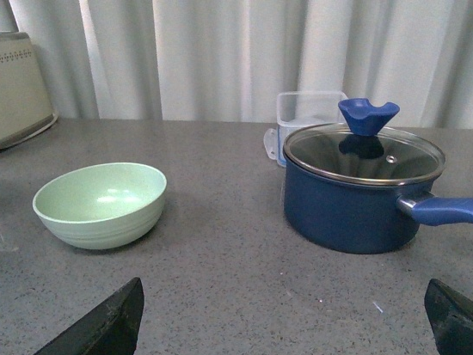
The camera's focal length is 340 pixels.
Query: To pick up the green bowl near (99,206), how wide is it across, in centimeters? Leave out the unit.
Result: 12.8
Query: For this image, determine the depth of the green bowl near (99,206). [centimeters] Leave out the unit.
Result: 42.2
